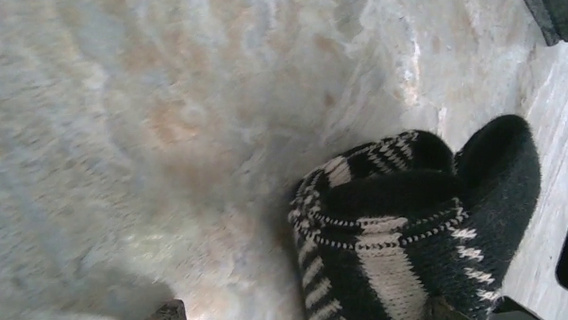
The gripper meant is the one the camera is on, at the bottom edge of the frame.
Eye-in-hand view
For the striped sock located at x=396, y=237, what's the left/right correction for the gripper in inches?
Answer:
The arm's lateral step to align the jaws with the striped sock located at x=396, y=237 is 0.8 in to the right.
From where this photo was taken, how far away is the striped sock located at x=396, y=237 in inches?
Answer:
In this image, the depth of the striped sock located at x=396, y=237 is roughly 3.4 in.
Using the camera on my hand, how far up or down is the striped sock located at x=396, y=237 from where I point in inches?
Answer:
The TCP, moving up or down in the tool frame to center on the striped sock located at x=396, y=237, needs to go 0.9 in up.
